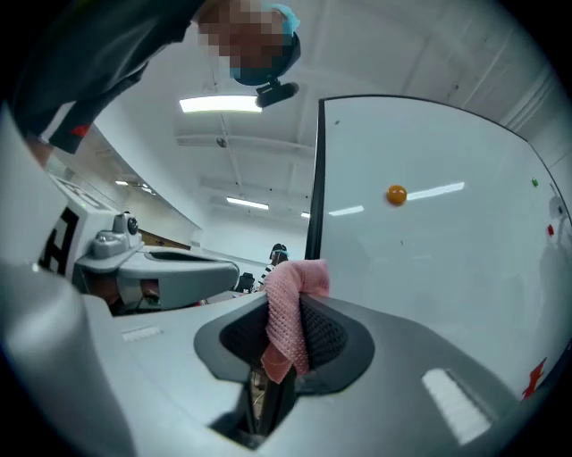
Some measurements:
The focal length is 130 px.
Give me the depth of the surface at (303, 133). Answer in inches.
Somewhere near 87.0 in.
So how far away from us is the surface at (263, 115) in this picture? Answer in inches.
That's 78.4 in.
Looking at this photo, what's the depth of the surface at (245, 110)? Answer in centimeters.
The depth is 127.9 cm.
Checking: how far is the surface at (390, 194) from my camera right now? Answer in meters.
That's 0.183 m.
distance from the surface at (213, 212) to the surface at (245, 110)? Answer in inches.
Just about 161.2 in.
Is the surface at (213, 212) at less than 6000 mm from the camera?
Yes.
